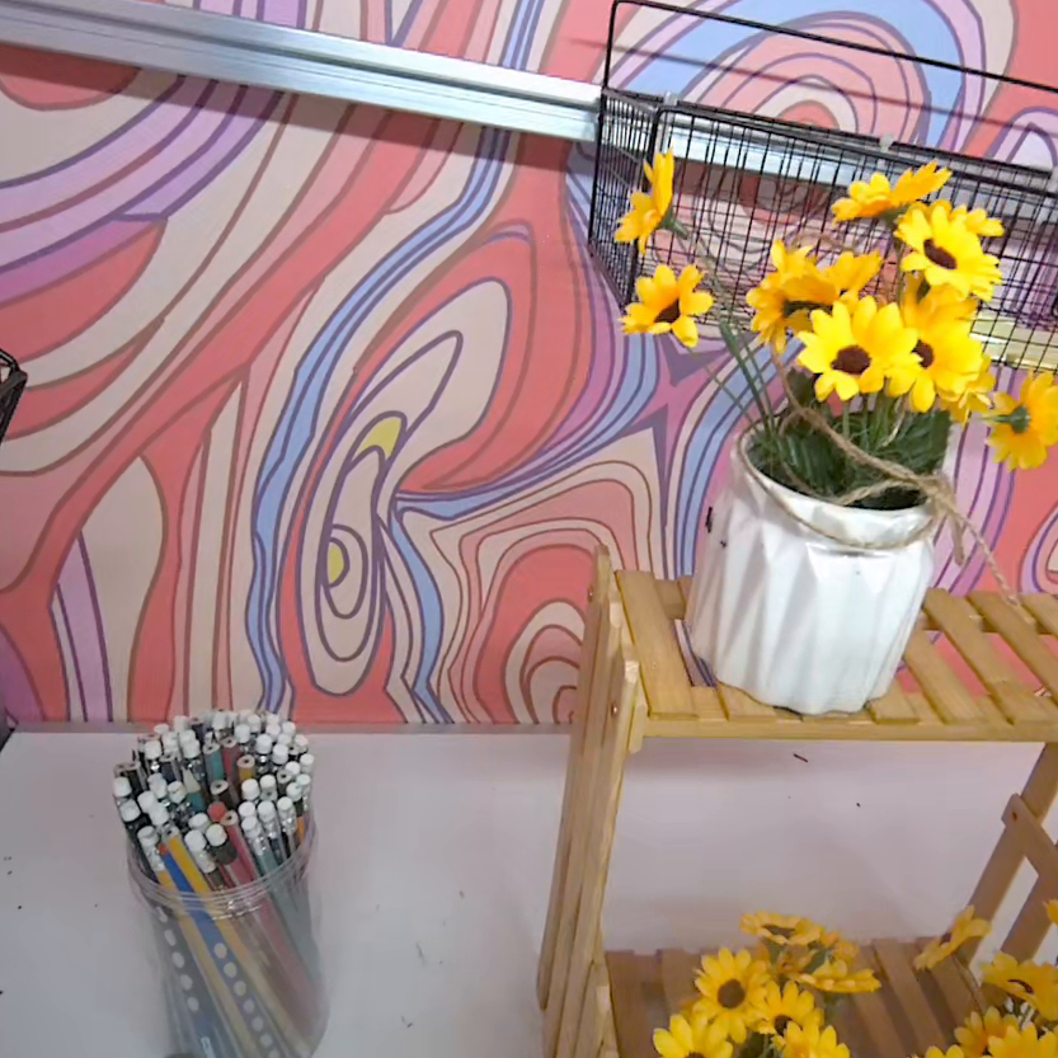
will need to grip the white ribbed sunflower pot at 812,581, how wide is it
[1] 0.085 m
[2] 0.045 m
Answer: 1
